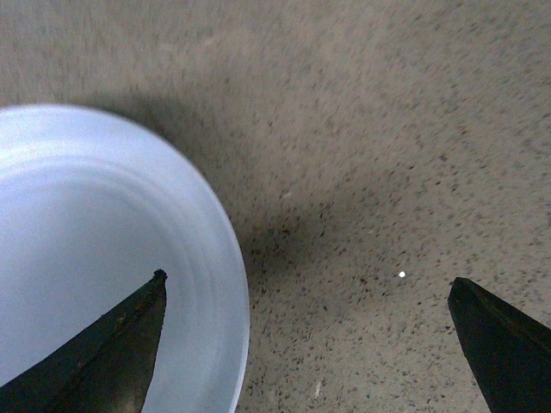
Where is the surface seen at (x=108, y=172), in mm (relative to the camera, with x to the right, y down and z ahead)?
(-91, -21, 187)

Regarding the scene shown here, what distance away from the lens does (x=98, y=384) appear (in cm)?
6.9

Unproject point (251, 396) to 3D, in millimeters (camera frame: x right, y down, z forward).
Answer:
(-12, 94, 173)

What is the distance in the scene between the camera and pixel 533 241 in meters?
0.193

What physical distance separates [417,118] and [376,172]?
4.6 centimetres

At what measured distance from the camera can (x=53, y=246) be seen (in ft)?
0.603

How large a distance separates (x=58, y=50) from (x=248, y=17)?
0.435 ft

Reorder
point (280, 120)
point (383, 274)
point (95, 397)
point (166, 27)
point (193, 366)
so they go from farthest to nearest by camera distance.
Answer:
point (166, 27) > point (280, 120) > point (383, 274) > point (193, 366) > point (95, 397)

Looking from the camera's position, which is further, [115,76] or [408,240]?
[115,76]

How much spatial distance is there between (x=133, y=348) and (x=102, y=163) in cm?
13.6

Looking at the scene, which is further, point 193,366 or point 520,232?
point 520,232

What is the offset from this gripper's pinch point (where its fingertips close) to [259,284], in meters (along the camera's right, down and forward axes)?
(-0.017, 0.018, 0.087)

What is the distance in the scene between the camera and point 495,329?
8.1 centimetres

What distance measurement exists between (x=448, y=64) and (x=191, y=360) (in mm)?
238

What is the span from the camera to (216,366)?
160mm

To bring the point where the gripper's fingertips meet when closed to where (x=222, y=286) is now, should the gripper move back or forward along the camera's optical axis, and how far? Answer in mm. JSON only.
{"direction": "forward", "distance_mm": 66}

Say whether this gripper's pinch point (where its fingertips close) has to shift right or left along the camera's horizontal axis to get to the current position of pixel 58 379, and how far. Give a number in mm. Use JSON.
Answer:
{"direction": "left", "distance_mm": 47}

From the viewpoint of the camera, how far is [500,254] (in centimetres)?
19.1

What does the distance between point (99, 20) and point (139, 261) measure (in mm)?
180

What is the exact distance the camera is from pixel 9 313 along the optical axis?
0.174 metres

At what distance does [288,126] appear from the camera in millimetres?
215

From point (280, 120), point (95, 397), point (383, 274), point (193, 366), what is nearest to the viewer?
point (95, 397)

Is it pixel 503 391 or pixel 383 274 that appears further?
pixel 383 274

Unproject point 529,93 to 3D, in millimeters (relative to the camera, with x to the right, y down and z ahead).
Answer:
(163, -76, 218)

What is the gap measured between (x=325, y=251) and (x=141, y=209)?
10.4cm

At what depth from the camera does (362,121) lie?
215 mm

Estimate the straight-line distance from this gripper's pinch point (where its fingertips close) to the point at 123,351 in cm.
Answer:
4.9
